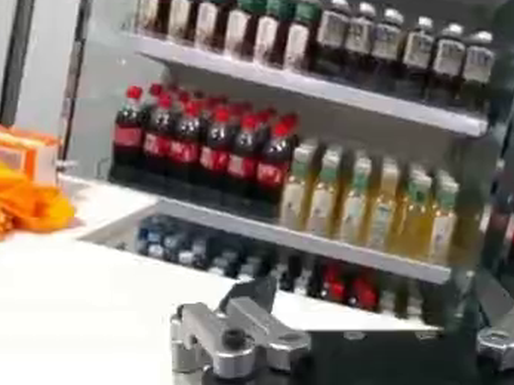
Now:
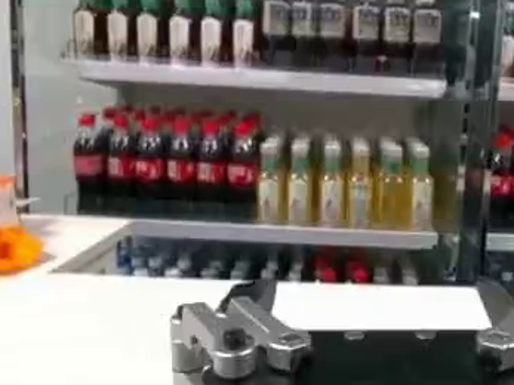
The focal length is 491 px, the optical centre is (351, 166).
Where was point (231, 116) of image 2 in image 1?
[270, 115]
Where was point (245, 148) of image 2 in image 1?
[278, 149]
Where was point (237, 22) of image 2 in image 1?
[294, 26]
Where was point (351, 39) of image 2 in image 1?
[402, 63]
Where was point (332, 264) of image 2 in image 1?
[341, 279]
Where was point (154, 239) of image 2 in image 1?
[175, 219]
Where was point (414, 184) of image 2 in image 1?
[436, 216]
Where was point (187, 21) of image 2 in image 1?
[246, 16]
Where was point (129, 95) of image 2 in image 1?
[177, 77]
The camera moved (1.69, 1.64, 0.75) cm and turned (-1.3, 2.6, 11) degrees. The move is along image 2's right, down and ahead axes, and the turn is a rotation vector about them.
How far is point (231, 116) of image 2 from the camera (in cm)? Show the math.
In image 1: (270, 115)
Lens distortion: small
With the camera's turn undone = (270, 115) rotated by (1.3, -2.6, -11) degrees = (237, 122)
Shift in x = 237 − 231 = 6 px, too small to triangulate
Depth ≈ 135.3 cm
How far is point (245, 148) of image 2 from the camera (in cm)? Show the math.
In image 1: (278, 149)
Lens distortion: small
With the camera's turn undone = (278, 149) rotated by (1.3, -2.6, -11) degrees = (252, 154)
Shift in x = 252 − 245 = 7 px, too small to triangulate
Depth ≈ 114.9 cm
